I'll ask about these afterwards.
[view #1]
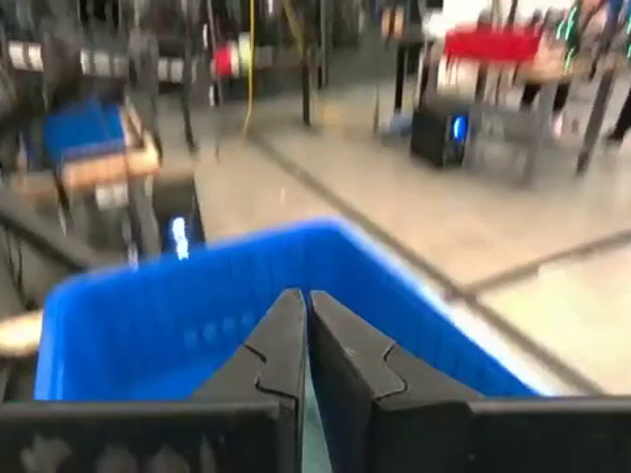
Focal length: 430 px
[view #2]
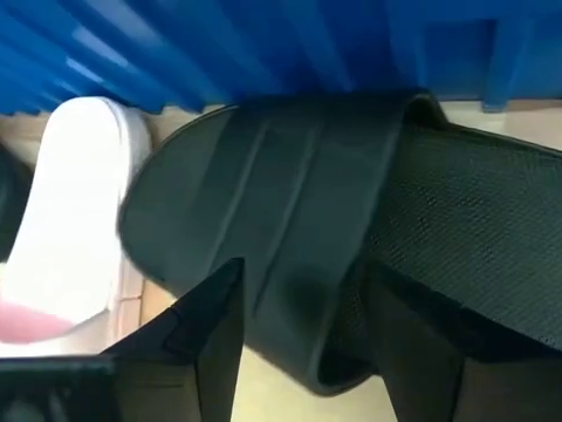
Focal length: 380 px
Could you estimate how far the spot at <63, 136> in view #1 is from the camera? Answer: 5.4 feet.
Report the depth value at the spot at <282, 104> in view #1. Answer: 16.6 feet.
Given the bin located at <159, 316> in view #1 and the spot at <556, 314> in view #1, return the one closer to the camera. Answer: The bin located at <159, 316> in view #1.
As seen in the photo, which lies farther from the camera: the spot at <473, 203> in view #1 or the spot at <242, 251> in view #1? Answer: The spot at <473, 203> in view #1.
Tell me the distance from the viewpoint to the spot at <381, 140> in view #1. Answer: 14.1 feet.
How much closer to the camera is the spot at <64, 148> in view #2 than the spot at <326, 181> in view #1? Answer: 10.7 feet.
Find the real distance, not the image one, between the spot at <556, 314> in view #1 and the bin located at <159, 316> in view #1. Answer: 6.7 feet.
